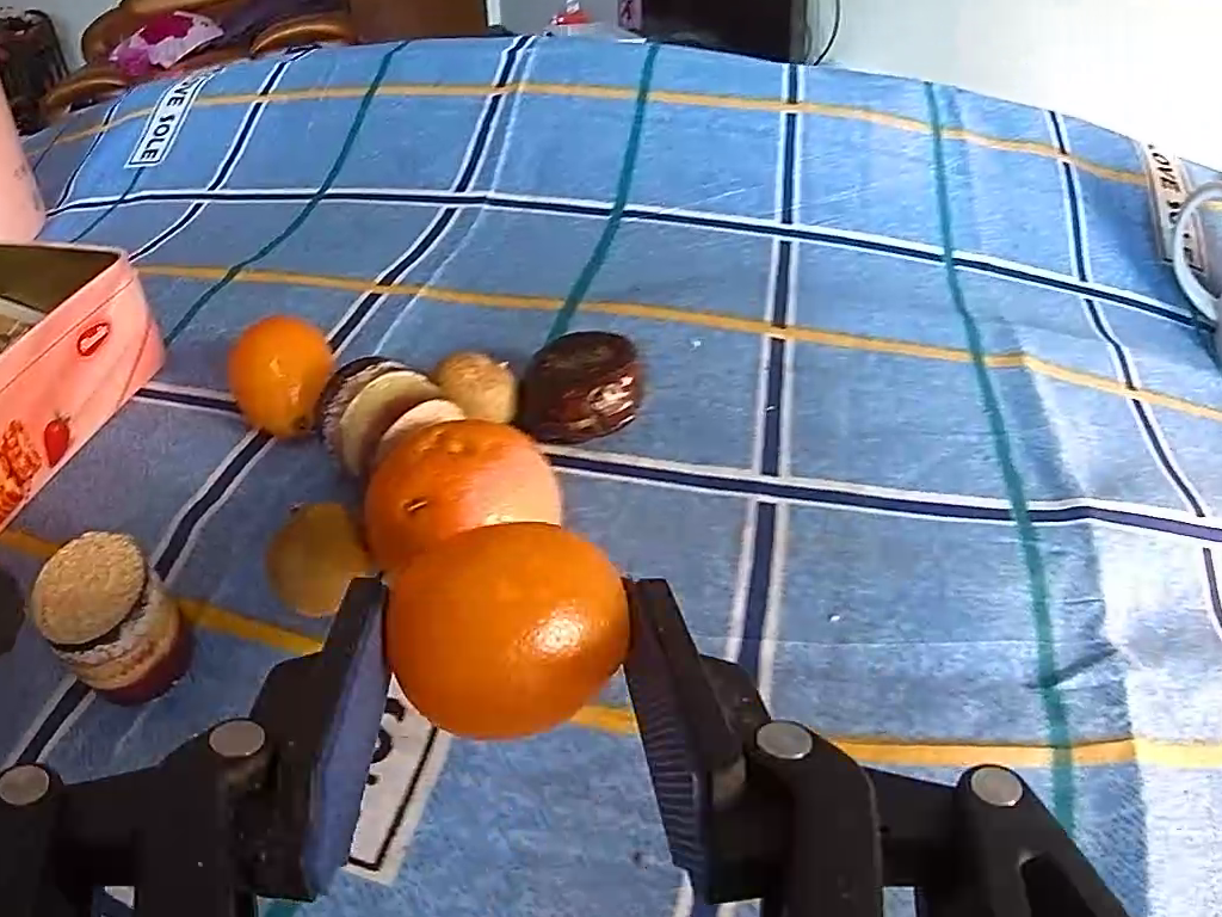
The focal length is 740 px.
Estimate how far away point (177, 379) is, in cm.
25.9
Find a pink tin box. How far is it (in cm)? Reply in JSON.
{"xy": [26, 344], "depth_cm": 20.4}
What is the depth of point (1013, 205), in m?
0.286
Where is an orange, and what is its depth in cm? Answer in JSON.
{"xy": [504, 619], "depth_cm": 10.2}
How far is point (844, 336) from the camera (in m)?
0.247
